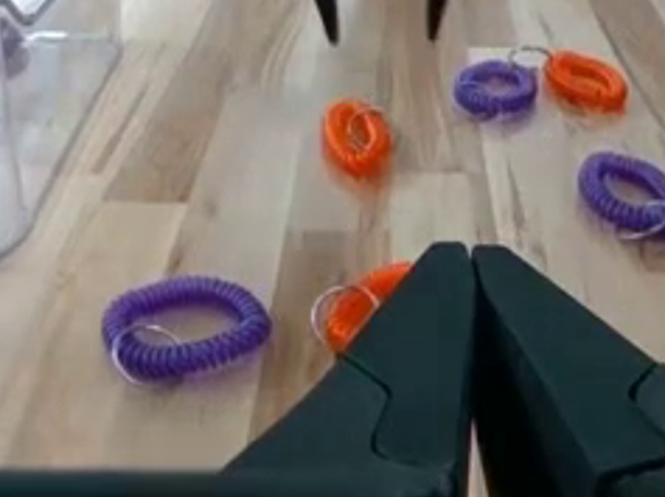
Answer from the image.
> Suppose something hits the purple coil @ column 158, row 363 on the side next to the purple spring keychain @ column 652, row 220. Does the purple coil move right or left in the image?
Left
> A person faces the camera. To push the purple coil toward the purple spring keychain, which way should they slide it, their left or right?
Left
